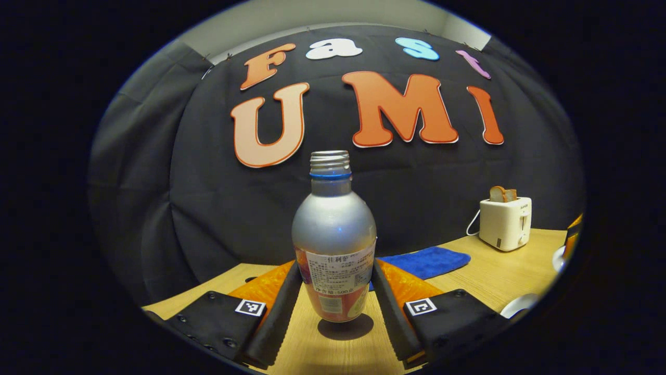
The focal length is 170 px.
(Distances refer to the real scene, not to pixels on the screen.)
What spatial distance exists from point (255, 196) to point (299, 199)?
5.28 inches

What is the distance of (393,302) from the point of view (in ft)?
0.226

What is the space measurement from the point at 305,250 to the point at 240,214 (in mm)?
450

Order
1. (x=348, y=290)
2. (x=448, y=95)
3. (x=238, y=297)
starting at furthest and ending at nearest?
(x=448, y=95) > (x=348, y=290) > (x=238, y=297)

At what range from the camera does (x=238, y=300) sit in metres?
0.062

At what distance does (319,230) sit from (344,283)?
1.93 inches

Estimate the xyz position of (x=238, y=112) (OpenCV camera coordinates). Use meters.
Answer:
(-0.316, -0.301, 0.440)

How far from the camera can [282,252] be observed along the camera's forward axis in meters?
0.465

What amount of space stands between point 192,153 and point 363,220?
671 millimetres

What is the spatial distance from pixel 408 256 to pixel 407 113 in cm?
47.2

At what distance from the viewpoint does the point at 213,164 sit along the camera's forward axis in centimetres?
44.9

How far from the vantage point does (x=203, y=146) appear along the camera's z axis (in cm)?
44.7

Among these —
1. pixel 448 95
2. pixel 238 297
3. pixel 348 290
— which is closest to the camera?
pixel 238 297

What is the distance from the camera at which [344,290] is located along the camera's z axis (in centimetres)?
10.0

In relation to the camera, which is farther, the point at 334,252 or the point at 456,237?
the point at 456,237

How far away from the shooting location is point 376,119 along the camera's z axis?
422mm

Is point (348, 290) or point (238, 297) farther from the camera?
point (348, 290)

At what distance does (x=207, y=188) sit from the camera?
1.477 ft

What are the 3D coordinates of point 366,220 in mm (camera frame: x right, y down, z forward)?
(21, 20, 99)

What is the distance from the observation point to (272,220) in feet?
1.500

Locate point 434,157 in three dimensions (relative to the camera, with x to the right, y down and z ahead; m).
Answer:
(0.310, -0.115, 0.427)

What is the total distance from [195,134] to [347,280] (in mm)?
719

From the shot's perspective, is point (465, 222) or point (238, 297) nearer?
point (238, 297)
